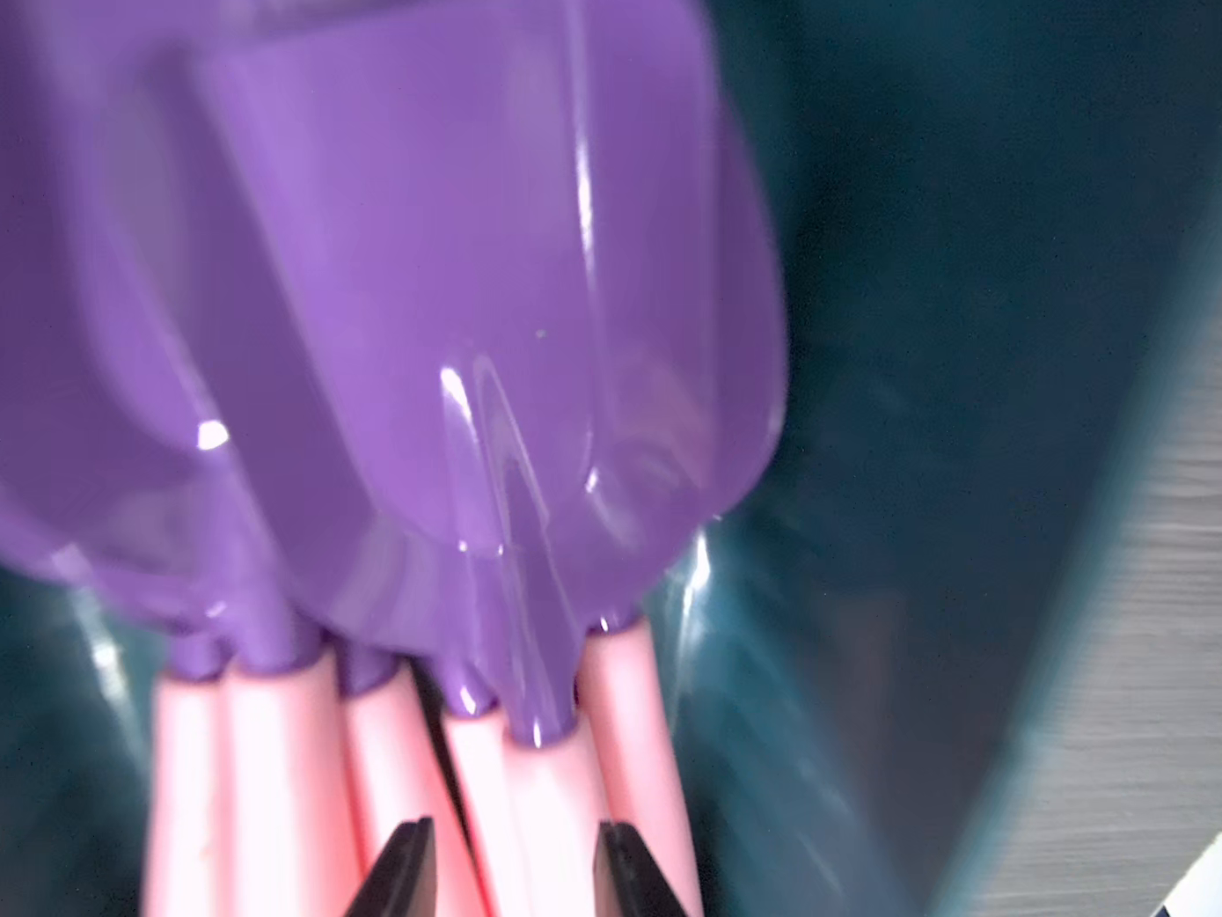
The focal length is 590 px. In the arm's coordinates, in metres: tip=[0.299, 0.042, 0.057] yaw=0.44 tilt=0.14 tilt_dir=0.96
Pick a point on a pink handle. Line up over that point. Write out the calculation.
Pink handle: at (391, 752)
Spot straight below the gripper: (520, 776)
Error right in the picture ≈ -0.023 m
Error up in the picture ≈ 0.002 m
Picture right, in the arm's axes = (cos(yaw), sin(yaw)) = (cos(0.44), sin(0.44)) = (0.905, 0.426)
Picture up, in the arm's axes = (-sin(yaw), cos(yaw)) = (-0.426, 0.905)
Move = error right * picture right + error up * picture up = -0.023 * (0.905, 0.426) + 0.002 * (-0.426, 0.905) = (-0.022, -0.008) m
Goal = tip + move = (0.299, 0.042) + (-0.022, -0.008) = (0.277, 0.034) m
Distance to move = sqrt((-0.022)^2 + (-0.008)^2) = 0.023 m
Lined up to begin with (within 0.02 m)? 0.023 >= 0.02, so no
